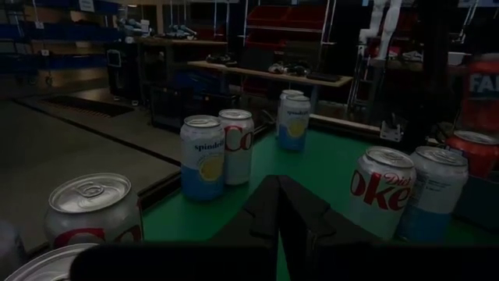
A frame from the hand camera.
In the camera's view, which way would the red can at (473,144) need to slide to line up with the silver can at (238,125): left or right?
Left
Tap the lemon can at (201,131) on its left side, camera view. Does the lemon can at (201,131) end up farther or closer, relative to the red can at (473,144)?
Closer
